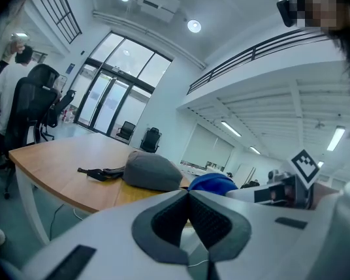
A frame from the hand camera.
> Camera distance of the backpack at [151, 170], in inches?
Roughly 17.4 in from the viewpoint.
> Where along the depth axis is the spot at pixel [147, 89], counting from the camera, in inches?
I'd say 157.7 in.
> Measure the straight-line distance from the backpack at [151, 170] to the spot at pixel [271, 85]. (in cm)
About 225.1 cm.
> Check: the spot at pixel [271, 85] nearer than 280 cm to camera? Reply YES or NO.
YES
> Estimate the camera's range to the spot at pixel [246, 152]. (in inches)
Maybe 218.3 in.
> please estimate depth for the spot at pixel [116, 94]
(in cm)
Roughly 368.6 cm.
